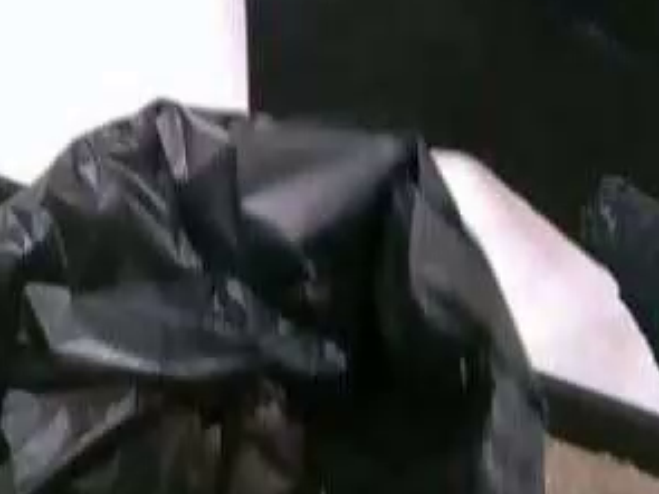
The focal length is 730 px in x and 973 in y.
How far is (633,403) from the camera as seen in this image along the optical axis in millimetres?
602

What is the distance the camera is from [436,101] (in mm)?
489

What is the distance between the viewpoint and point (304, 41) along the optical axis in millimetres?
494

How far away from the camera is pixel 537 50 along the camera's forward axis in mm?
445

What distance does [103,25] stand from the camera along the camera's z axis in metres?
0.594

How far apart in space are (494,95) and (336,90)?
0.344ft

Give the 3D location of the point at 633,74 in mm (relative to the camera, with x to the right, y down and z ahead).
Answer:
(163, -71, 426)

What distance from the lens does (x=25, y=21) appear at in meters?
0.621

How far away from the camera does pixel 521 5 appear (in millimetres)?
436

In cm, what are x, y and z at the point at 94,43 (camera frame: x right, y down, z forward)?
(-20.6, -13.3, 60.8)

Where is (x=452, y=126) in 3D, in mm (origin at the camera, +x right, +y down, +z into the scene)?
(77, -60, 493)

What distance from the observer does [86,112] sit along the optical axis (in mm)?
652

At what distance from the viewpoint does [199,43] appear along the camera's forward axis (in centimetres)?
57.3
